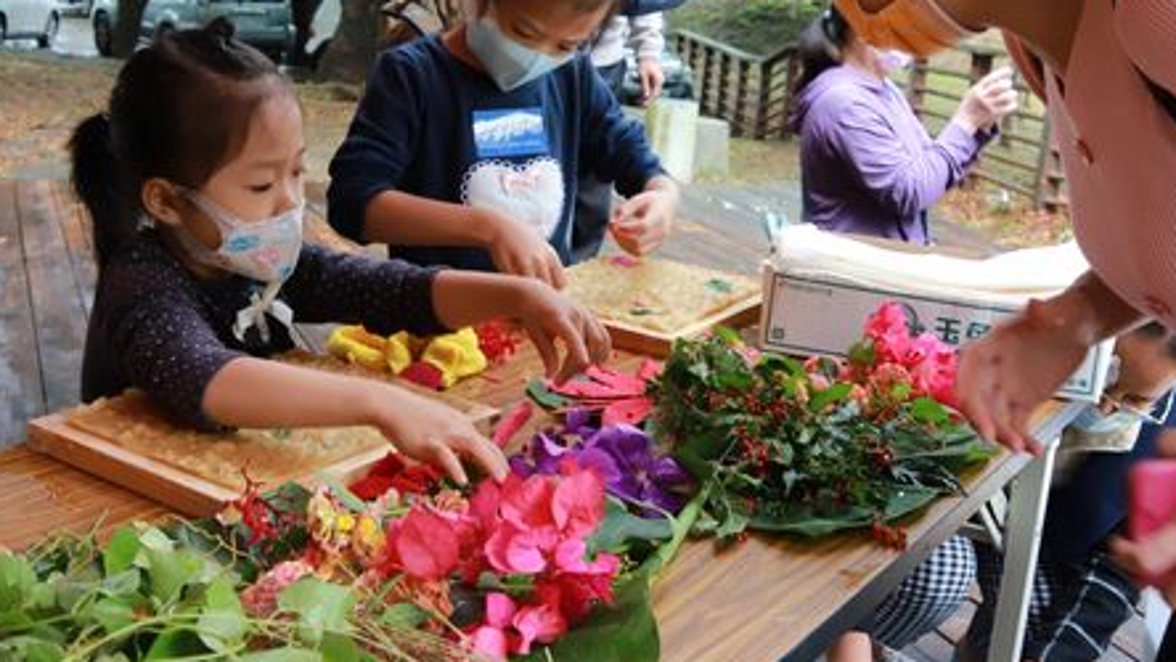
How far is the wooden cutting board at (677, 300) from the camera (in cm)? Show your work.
Edges: (567, 291), (758, 315)
Physical span ≈ 36.5 cm
Span in pixels = √((758 - 567)² + (315 - 291)²) = 193 px
Focal length ≈ 1330 px
Depth = focal length · physical span / span in pixels = 1330 · 36.5 / 193 = 251.5 cm
